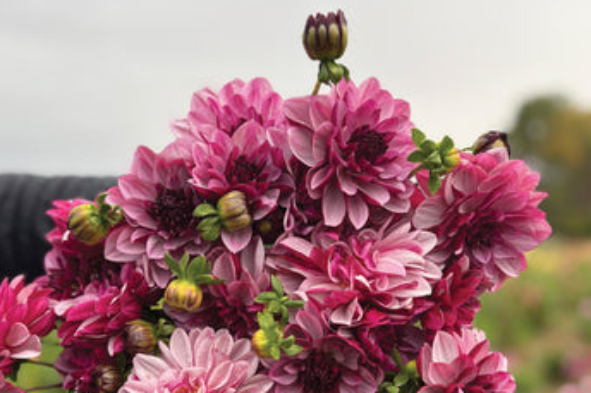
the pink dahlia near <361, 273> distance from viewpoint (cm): 69
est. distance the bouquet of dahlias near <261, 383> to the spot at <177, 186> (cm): 13
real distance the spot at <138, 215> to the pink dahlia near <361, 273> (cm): 14
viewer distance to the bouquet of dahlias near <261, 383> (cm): 71
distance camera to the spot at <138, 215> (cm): 73
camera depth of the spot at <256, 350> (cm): 71
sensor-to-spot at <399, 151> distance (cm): 71
